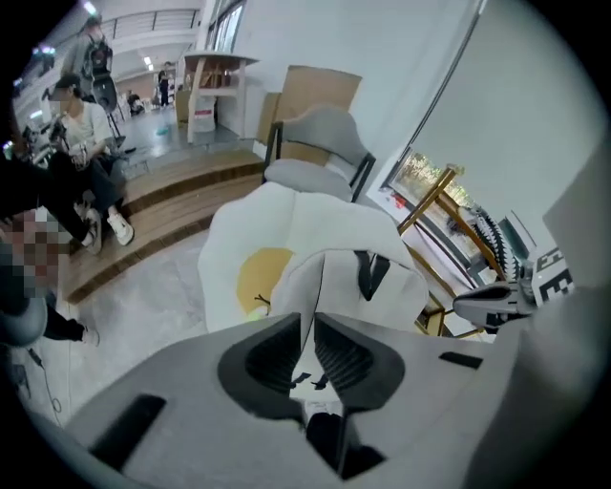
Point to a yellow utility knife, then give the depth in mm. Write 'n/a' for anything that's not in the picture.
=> n/a
Estimate the distance that separates the grey chair near column 320, row 154 and the surface at column 358, row 214. Use mm. Write 'n/a' for anything that's not in the picture.
=> Best guess: 633 mm.
